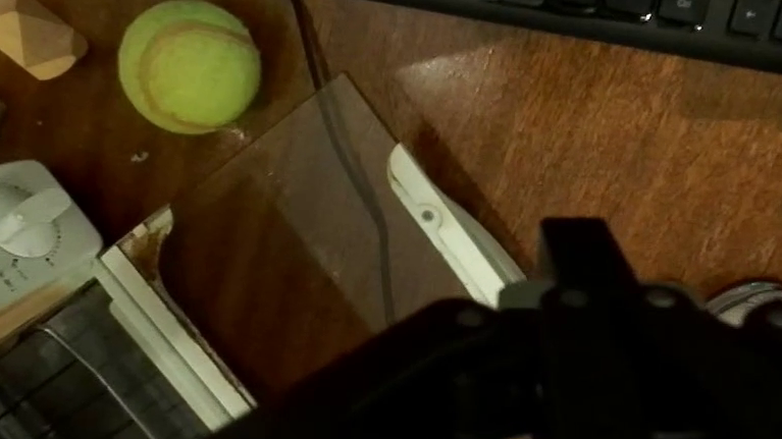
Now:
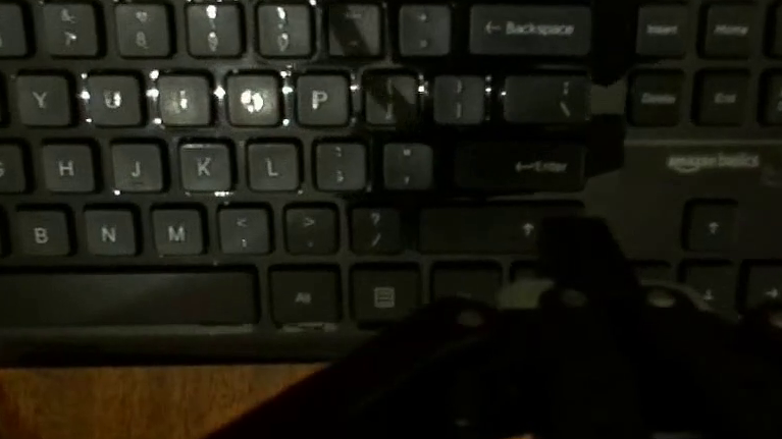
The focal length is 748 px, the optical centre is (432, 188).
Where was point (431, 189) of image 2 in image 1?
out of view
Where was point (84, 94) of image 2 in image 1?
out of view
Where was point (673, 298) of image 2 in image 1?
on the gripper
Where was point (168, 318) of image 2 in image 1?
out of view
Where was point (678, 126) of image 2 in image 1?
out of view
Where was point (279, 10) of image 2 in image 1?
out of view
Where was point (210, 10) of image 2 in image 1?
out of view
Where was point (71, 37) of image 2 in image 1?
out of view
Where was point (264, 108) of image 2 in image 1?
out of view
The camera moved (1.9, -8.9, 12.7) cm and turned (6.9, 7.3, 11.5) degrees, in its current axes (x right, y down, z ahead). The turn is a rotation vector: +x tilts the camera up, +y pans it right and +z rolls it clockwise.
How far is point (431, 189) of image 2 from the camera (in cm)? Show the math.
In image 1: out of view, so can't triangulate
Depth ~ 21.3 cm
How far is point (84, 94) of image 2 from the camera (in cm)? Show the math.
In image 1: out of view, so can't triangulate
Depth ~ 20.5 cm
